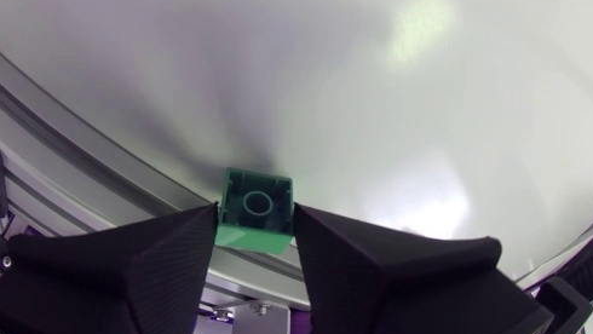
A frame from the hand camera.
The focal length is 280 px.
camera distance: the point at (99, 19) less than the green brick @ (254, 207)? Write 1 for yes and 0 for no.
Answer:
1
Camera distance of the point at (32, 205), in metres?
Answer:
I'd estimate 0.087m.
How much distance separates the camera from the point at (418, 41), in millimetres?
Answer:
About 84mm.
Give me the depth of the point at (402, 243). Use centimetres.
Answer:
About 7.3cm from the camera.
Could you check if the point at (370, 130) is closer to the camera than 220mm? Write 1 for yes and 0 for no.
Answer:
1
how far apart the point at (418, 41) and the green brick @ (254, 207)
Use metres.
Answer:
Best guess: 0.110m.
